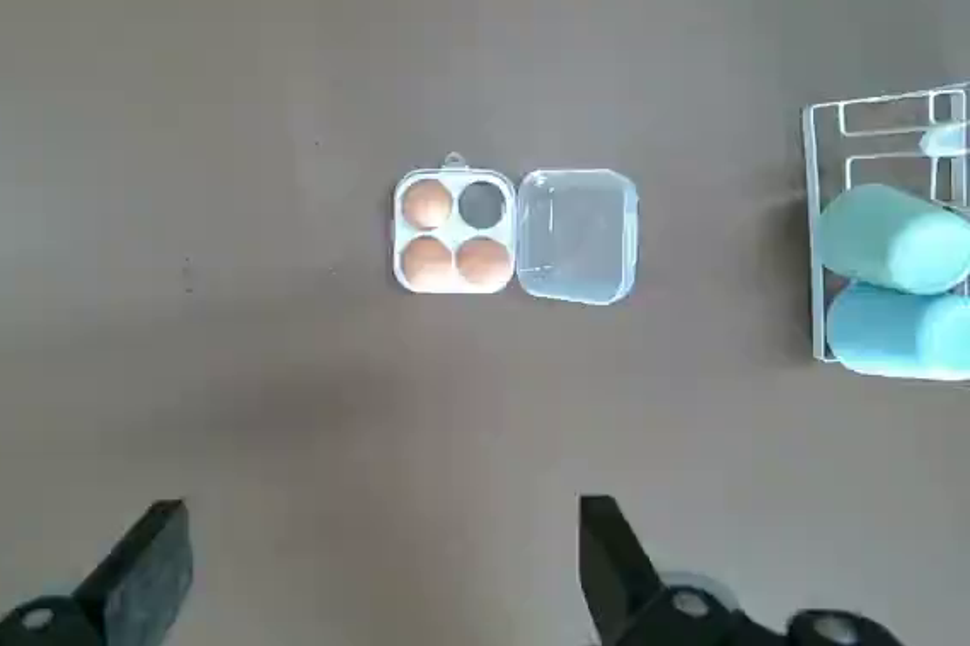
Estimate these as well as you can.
The carton sits 22 inches from the camera.
As far as I can tell, the egg is 21 inches from the camera.
